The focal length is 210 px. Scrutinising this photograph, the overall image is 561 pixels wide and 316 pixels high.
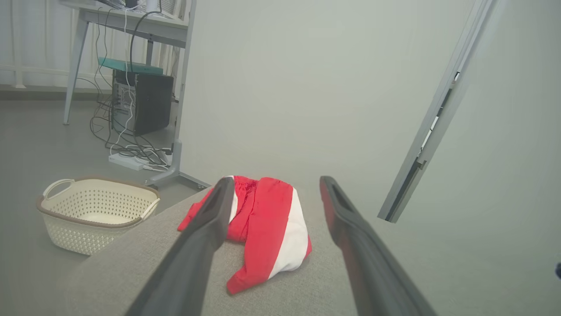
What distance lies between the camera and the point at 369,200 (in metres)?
0.788

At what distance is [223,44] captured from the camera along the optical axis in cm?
84.1

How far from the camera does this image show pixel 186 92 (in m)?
0.951

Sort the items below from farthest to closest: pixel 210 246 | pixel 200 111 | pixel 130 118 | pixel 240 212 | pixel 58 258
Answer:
1. pixel 130 118
2. pixel 200 111
3. pixel 58 258
4. pixel 240 212
5. pixel 210 246

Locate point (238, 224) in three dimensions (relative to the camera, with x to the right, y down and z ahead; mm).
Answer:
(-60, 81, 308)

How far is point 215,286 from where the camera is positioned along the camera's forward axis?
9.47 inches

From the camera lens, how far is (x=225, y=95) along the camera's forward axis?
0.889 metres

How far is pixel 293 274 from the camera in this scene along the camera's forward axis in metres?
0.277

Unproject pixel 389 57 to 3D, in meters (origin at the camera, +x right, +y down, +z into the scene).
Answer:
(0.346, -0.350, 0.663)

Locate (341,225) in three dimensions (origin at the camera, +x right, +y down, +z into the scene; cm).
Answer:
(2.2, 2.0, 7.7)

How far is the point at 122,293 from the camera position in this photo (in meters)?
0.213

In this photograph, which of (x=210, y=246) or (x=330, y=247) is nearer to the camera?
(x=210, y=246)

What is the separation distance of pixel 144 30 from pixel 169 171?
0.694 m

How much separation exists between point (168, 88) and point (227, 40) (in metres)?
1.238

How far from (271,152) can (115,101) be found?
52.25 inches

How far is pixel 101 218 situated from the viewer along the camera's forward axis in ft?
2.531

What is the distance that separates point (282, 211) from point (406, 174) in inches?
21.98

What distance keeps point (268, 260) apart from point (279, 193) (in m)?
0.177

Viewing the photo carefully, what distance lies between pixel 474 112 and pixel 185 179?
3.928ft

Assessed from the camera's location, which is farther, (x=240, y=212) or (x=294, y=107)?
(x=294, y=107)

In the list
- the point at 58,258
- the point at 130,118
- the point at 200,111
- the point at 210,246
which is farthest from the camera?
the point at 130,118

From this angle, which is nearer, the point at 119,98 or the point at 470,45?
the point at 470,45

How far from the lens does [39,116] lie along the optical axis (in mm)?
1402
